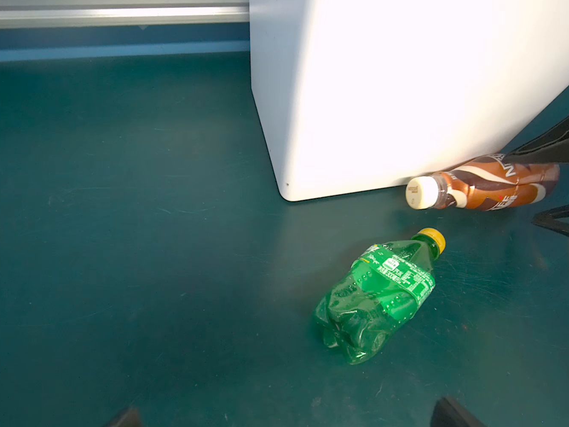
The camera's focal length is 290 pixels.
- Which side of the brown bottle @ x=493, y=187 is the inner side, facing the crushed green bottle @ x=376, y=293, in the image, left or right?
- left
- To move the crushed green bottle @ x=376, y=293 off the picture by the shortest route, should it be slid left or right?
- right
